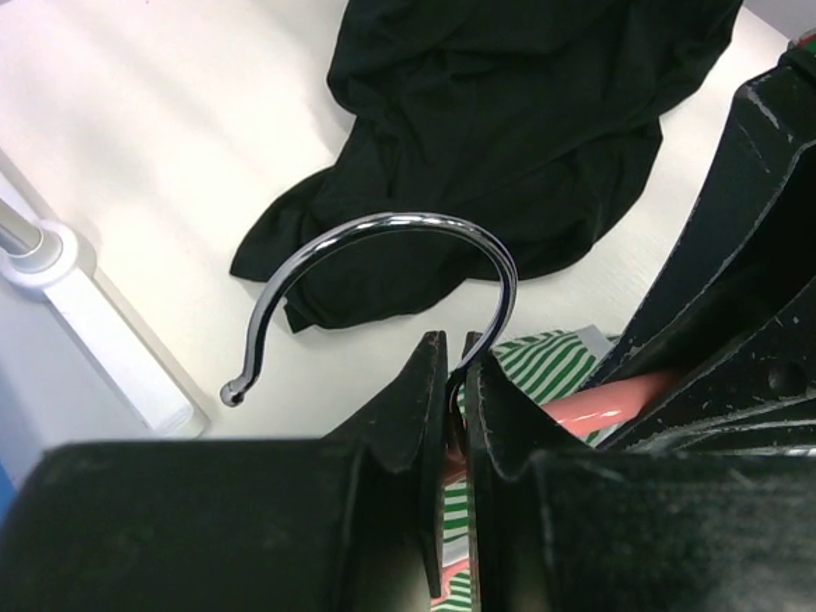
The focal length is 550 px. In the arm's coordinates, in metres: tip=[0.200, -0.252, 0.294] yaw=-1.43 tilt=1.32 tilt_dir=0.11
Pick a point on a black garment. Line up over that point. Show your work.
Black garment: at (508, 72)
Where the gripper would land: (414, 468)
Offset right in the picture ≈ 0.069 m
Offset up in the picture ≈ 0.328 m
Picture right, in the arm's axes = (cos(yaw), sin(yaw)) = (cos(-1.43), sin(-1.43)) = (0.140, -0.990)
Picture up, in the arm's axes = (-sin(yaw), cos(yaw)) = (0.990, 0.140)
Move = offset right · picture right + offset up · picture up = 0.069 · (0.140, -0.990) + 0.328 · (0.990, 0.140) = (0.334, -0.022) m
Goal = tip + move = (0.200, -0.252) + (0.334, -0.022) = (0.534, -0.274) m
Distance to move = √(0.334² + (-0.022)²) = 0.335 m
Lined up before moving (within 0.02 m)? 0.335 ≥ 0.02, so no
